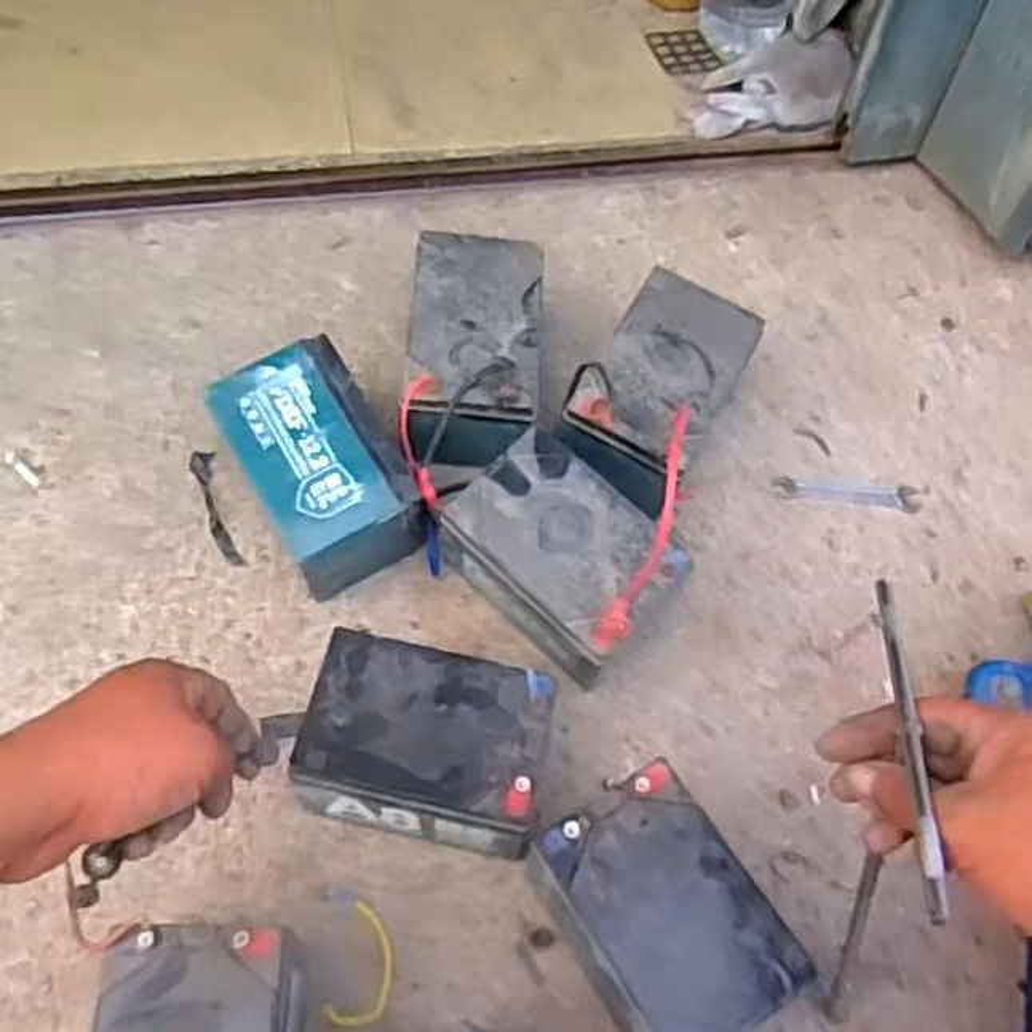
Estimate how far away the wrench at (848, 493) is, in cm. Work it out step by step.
Edges: (774, 481), (922, 501)
Real span across the view: about 12.0 cm
Span in the image = sqrt((922 - 774)^2 + (501 - 481)^2) = 149 px
Focal length: about 1030 px
Distance = focal length * real span / span in the image = 1030 * 12.0 / 149 = 83.0 cm
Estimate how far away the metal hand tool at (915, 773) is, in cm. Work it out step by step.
Edges: (885, 579), (941, 922)
Real span across the view: about 15.5 cm
Span in the image = sqrt((941 - 885)^2 + (922 - 579)^2) = 348 px
Distance = focal length * real span / span in the image = 1030 * 15.5 / 348 = 45.9 cm
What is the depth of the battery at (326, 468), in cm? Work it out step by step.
Edges: (265, 355), (385, 568)
Real span across the view: about 17.5 cm
Span in the image = sqrt((385 - 265)^2 + (568 - 355)^2) = 244 px
Distance = focal length * real span / span in the image = 1030 * 17.5 / 244 = 73.9 cm
